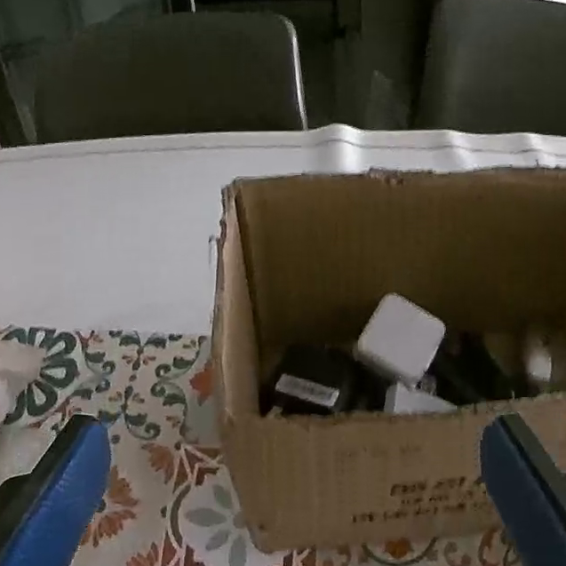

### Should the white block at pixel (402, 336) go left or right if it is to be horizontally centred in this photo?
left

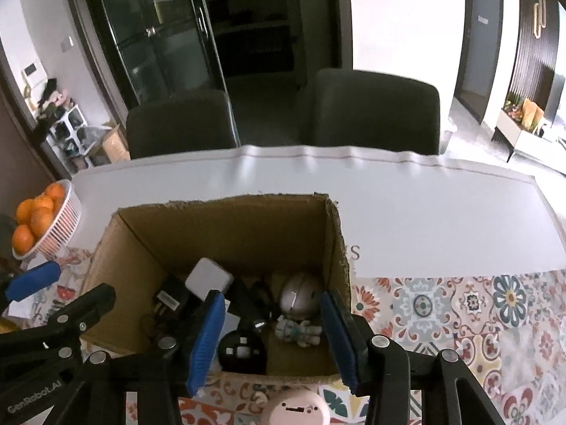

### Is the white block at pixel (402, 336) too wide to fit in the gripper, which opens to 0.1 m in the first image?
no

